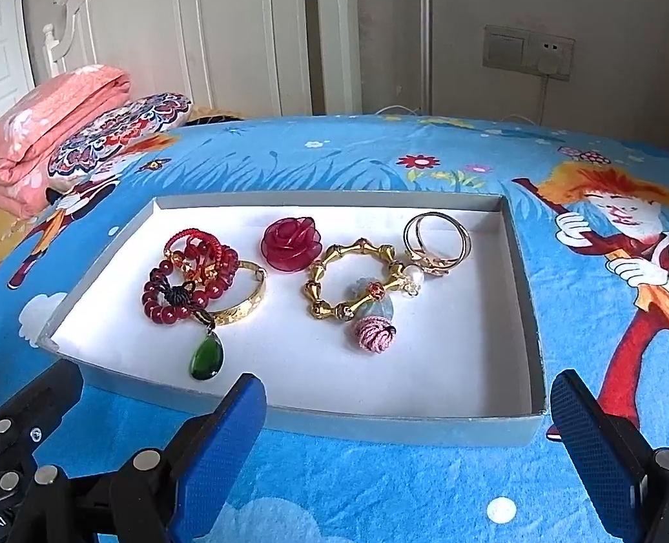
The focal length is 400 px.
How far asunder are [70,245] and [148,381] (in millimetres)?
278

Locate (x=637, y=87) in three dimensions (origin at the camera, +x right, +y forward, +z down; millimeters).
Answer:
(556, 536, -363)

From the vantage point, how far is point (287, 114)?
0.92m

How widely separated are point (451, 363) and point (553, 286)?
0.313 ft

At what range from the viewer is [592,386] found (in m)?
0.17

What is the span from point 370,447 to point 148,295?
18.2 centimetres

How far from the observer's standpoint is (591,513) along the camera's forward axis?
12.2 cm

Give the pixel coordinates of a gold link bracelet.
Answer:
(352, 279)

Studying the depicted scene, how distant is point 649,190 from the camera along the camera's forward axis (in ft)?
1.02

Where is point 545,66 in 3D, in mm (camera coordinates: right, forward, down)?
(387, 615, -402)

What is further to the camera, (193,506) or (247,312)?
(247,312)

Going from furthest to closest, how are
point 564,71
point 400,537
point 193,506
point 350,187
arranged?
1. point 564,71
2. point 350,187
3. point 400,537
4. point 193,506

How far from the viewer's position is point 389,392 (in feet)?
0.63

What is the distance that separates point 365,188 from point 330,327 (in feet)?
0.54

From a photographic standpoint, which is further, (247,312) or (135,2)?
(135,2)

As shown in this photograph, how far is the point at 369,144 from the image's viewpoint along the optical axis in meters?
0.43

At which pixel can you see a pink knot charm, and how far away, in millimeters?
[370,333], 198 millimeters

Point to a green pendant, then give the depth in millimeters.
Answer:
[206, 361], 214 millimeters

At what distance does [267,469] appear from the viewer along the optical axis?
0.556 ft

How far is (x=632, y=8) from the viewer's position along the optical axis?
45.2 cm

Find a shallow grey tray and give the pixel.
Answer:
[527, 312]
